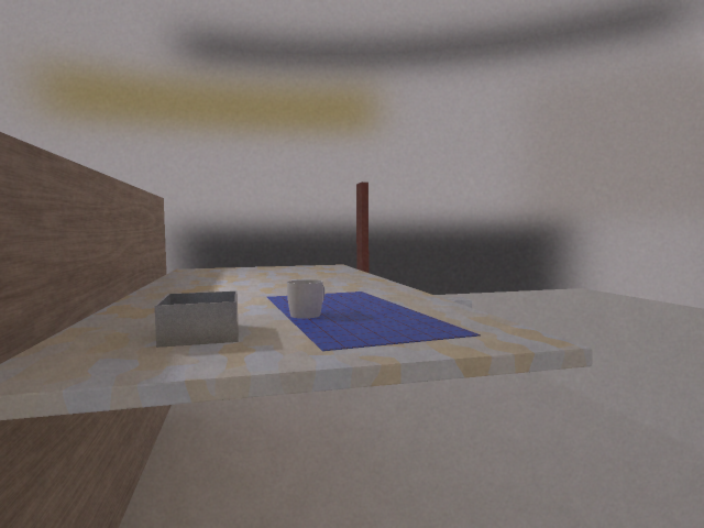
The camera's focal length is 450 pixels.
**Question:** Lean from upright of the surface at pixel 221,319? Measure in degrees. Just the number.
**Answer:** 0

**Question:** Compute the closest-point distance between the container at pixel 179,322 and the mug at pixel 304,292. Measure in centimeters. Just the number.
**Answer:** 10.7

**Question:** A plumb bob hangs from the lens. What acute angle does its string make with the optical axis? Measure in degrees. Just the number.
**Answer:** 86

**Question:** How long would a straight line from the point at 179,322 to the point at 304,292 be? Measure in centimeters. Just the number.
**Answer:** 26.4

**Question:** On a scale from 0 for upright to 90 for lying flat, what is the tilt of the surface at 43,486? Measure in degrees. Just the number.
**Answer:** 0

